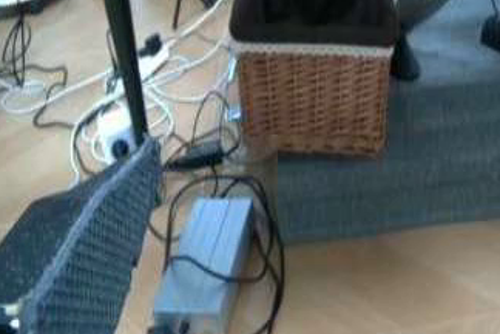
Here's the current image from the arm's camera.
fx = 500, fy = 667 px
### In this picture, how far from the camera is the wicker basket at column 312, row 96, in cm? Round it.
99 centimetres

